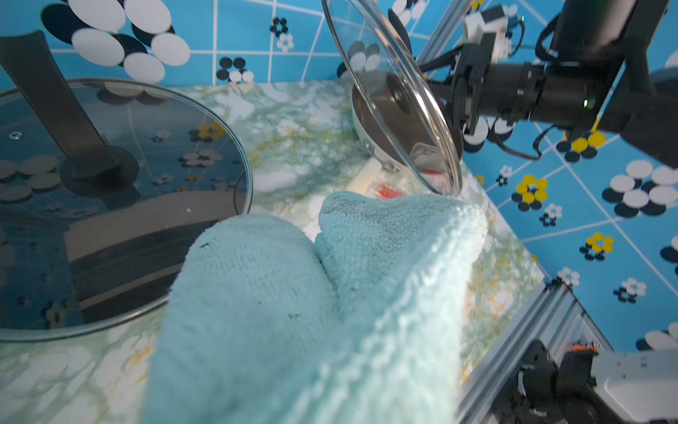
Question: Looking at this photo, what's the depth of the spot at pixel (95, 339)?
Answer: Around 28.0 cm.

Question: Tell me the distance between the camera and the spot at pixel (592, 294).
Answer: Around 59.0 cm.

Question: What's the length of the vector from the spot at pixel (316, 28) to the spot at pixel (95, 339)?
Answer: Around 59.8 cm.

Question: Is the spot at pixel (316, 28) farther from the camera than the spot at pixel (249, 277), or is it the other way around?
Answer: The spot at pixel (316, 28).

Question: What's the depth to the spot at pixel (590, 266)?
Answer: Around 58.0 cm.

